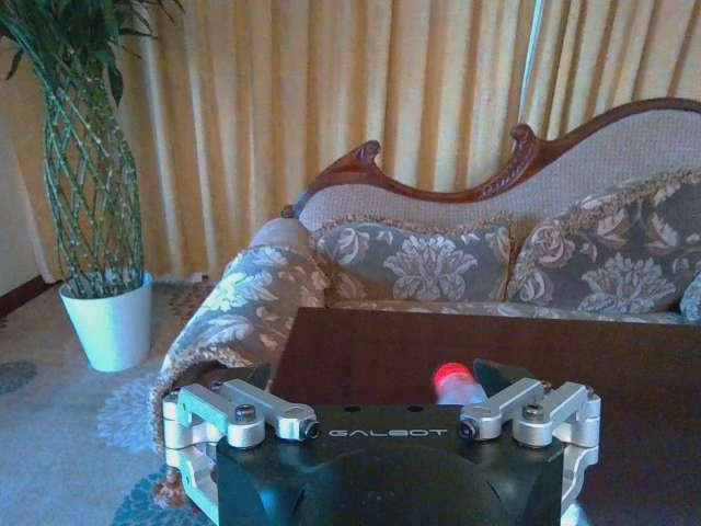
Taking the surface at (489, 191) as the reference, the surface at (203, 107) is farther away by 0.40 meters.
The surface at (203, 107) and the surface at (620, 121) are 1.78 meters apart.
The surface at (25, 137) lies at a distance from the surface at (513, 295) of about 2.38 meters.
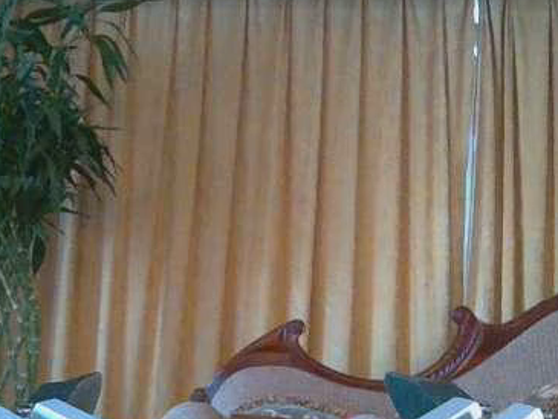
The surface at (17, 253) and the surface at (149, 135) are 0.92 meters apart.
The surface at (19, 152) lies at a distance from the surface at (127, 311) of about 0.94 meters.
